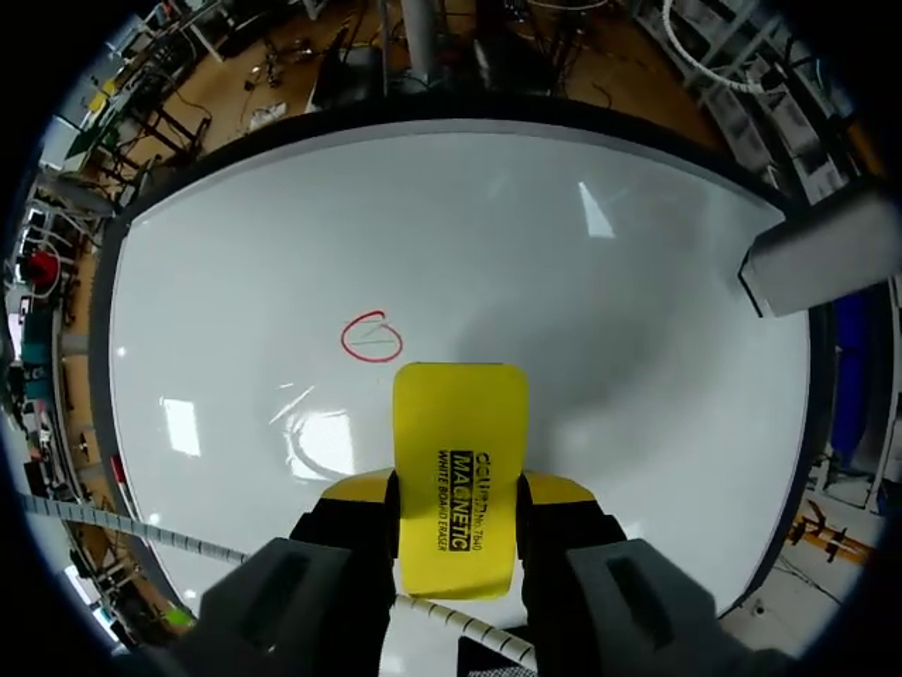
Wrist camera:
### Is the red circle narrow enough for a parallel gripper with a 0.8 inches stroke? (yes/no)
No.

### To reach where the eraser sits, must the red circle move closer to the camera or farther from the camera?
closer

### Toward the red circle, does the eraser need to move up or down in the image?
up

